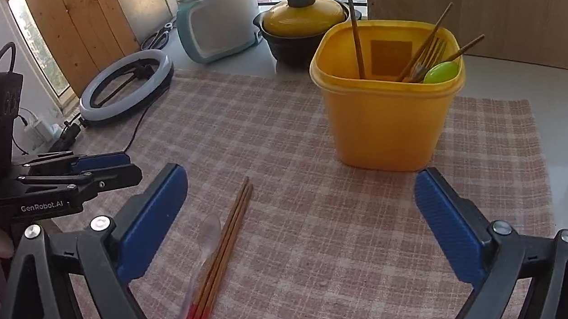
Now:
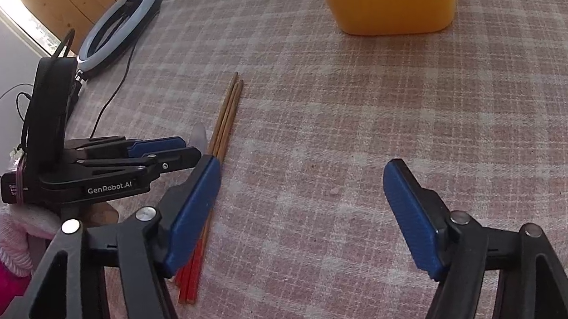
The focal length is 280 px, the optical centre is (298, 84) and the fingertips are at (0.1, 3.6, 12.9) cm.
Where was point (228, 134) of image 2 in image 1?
[238, 228]
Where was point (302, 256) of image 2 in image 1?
out of view
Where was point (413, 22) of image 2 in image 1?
[397, 165]
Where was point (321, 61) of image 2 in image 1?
[321, 183]
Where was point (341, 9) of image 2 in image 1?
[345, 149]
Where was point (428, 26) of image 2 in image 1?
[409, 167]
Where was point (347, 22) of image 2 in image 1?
[346, 156]
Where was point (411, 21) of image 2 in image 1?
[397, 164]
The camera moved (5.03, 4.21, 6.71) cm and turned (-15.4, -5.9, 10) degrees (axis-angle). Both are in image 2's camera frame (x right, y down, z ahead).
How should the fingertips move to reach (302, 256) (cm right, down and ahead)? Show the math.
In image 1: out of view, so can't triangulate
Estimated depth ~ 17.1 cm
Right of the camera ~ 0.3 cm
Down from the camera ~ 12.1 cm
Offset = (right, down, depth) - fingertips = (0.3, 12.1, 17.1) - (0.1, 3.6, 12.9) = (0.2, 8.5, 4.2) cm
Is that point where the fingertips would close? no
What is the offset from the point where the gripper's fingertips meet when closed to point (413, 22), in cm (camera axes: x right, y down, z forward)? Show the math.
In image 1: (397, 165)
Lens distortion: too large to triangulate
Estimated depth ~ 22.5 cm
Right of the camera ~ 10.0 cm
Down from the camera ~ -5.4 cm
Offset = (right, down, depth) - fingertips = (10.0, -5.4, 22.5) - (0.1, 3.6, 12.9) = (9.9, -9.0, 9.6) cm
Is that point where the fingertips would close? no
